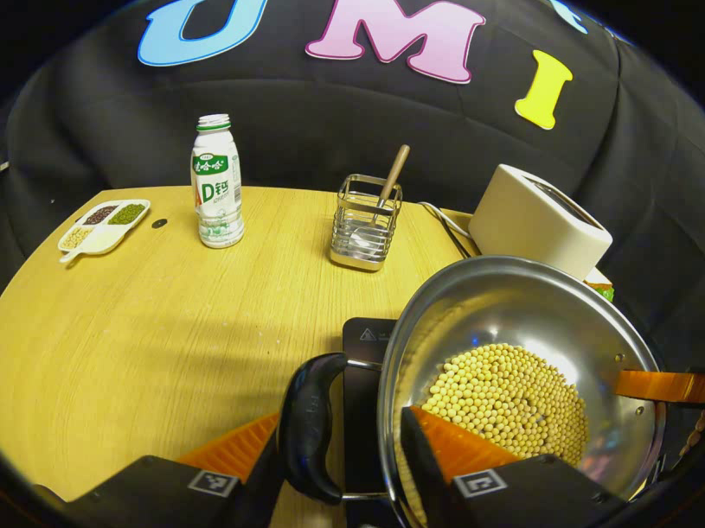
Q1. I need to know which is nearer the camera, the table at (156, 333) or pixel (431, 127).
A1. table at (156, 333)

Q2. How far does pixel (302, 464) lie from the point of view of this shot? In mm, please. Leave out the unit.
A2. 81

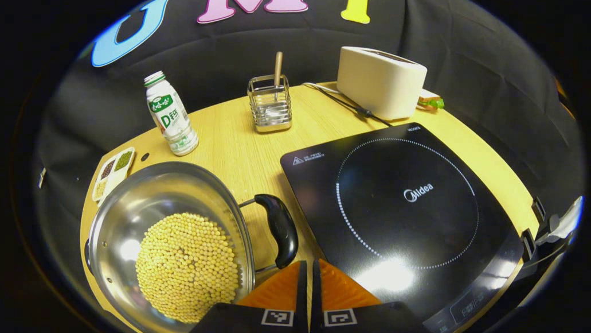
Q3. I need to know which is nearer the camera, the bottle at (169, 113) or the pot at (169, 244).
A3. pot

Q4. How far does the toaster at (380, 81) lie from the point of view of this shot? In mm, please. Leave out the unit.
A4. 307

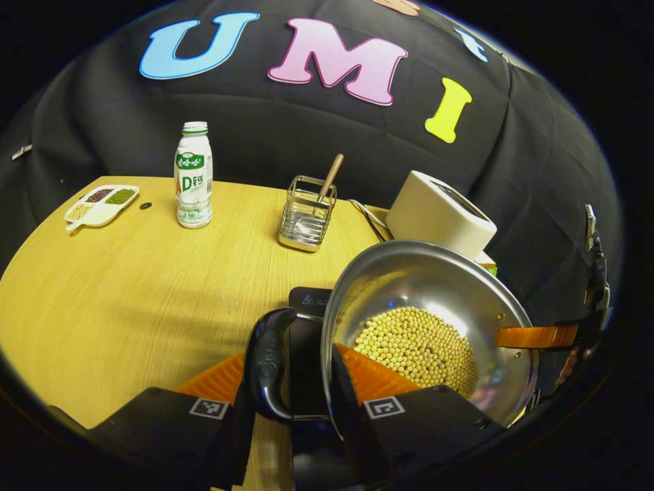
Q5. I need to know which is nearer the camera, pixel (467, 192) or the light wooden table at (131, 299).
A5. light wooden table at (131, 299)

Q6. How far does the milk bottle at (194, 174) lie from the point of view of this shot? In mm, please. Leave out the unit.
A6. 265

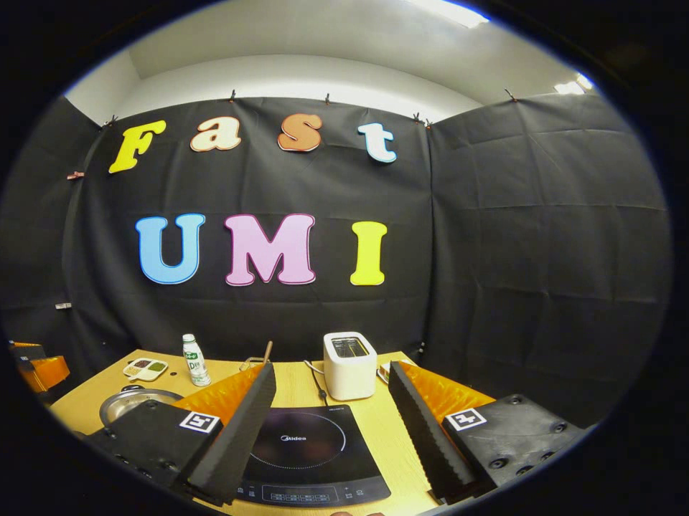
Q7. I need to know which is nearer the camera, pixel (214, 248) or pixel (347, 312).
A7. pixel (214, 248)

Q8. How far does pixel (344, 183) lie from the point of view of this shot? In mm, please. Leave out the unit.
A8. 1059

